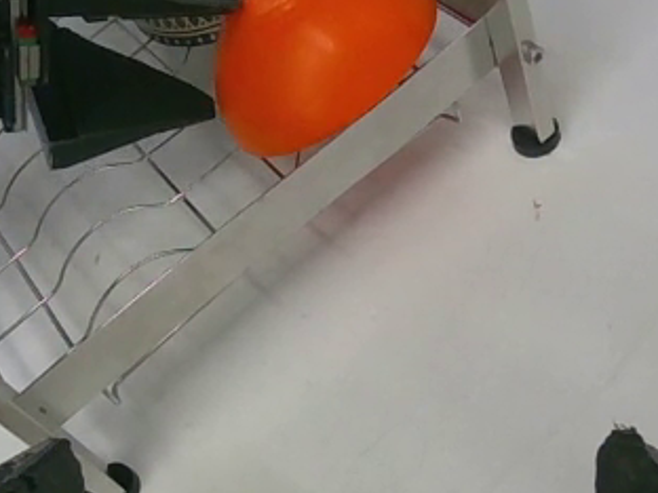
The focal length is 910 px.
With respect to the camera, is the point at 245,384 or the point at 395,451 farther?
the point at 245,384

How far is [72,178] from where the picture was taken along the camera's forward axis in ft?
1.574

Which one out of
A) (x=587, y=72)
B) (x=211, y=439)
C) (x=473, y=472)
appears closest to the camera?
(x=473, y=472)

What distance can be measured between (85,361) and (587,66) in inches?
11.32

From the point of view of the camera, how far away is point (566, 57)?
48.1 centimetres

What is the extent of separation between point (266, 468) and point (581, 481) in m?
0.135

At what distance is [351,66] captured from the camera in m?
0.384

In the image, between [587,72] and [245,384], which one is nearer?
[245,384]

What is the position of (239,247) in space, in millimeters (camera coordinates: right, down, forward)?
(-38, 1, 386)

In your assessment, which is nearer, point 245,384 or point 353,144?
point 353,144

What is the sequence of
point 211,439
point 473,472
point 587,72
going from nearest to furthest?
point 473,472 < point 211,439 < point 587,72

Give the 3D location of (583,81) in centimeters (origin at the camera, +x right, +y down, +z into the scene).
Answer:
(12.8, -8.3, 46.9)

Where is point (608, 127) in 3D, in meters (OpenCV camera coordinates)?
(0.135, -0.057, 0.445)

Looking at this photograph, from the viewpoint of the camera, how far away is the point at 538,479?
0.354m

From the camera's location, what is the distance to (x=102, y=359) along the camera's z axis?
0.375 m

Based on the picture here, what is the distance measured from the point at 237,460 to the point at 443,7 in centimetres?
23.0

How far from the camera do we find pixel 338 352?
418mm

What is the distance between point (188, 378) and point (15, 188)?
0.142 metres

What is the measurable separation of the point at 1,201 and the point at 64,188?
0.126 feet

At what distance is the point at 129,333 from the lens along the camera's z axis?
0.376 meters

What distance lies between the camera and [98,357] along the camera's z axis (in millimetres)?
374

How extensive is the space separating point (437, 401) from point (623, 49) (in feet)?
0.699

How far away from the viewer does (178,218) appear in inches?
17.70
